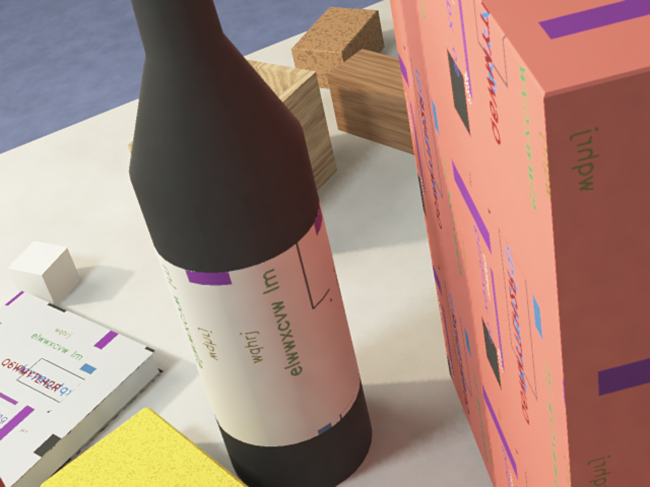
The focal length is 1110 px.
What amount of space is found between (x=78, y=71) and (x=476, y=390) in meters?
2.394

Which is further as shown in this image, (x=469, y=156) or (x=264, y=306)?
(x=264, y=306)

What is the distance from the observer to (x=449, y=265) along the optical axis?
1.609 feet

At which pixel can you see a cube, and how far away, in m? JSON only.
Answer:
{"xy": [45, 272], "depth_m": 0.696}

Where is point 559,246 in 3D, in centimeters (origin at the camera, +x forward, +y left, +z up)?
(28.5, -6.0, -0.1)

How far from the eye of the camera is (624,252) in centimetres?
29.0

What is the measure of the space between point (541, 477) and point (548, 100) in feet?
0.588

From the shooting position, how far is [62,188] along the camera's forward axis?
82.1cm

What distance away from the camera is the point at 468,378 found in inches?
20.68

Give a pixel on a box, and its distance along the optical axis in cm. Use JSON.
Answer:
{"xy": [337, 40], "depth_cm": 84.9}

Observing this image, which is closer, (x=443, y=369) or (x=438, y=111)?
(x=438, y=111)

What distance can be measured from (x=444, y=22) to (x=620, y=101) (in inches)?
4.16

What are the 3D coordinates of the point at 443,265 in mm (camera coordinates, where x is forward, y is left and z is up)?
(511, -54, -10)

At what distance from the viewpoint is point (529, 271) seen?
0.322m

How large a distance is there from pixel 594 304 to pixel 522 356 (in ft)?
0.241

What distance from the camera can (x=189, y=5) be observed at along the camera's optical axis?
416mm

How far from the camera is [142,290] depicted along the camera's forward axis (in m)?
0.708

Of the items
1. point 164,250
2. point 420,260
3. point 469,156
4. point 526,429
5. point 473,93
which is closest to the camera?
point 473,93

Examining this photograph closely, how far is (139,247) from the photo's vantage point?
0.745m
